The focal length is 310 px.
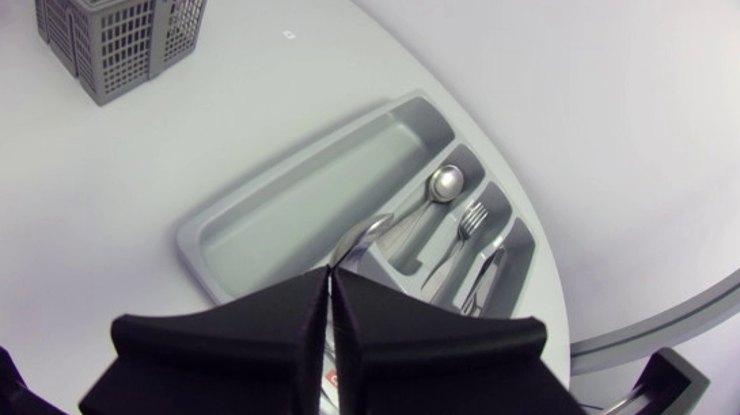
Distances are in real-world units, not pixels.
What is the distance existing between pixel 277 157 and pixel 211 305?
0.16m

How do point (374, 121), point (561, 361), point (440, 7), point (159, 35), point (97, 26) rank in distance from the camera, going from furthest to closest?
1. point (440, 7)
2. point (561, 361)
3. point (374, 121)
4. point (159, 35)
5. point (97, 26)

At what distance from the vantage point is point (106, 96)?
0.20m

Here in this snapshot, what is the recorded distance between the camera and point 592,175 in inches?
20.16

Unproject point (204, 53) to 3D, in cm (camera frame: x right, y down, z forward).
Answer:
(-19.7, -18.8, 30.2)

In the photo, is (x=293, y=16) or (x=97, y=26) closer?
(x=97, y=26)

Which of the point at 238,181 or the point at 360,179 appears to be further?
the point at 360,179

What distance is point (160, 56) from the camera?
0.777 ft

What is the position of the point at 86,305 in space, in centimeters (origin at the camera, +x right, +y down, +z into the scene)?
(-20.4, 7.8, 14.6)

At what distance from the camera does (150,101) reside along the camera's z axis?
0.788 ft

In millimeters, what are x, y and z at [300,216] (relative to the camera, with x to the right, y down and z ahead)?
(-64, 8, 283)

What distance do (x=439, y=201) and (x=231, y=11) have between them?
0.41 metres

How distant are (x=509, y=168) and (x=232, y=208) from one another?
0.55m

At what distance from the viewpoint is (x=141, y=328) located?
0.116 ft

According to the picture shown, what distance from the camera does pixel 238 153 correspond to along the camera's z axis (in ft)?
0.90

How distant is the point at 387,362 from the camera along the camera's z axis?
39mm

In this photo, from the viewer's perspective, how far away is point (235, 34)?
344 millimetres

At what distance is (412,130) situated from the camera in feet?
1.42

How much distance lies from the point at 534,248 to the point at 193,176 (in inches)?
16.85

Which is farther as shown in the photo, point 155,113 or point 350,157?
point 350,157

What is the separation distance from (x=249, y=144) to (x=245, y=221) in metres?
0.09

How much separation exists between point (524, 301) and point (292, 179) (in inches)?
15.46

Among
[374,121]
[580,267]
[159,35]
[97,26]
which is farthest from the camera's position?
[580,267]
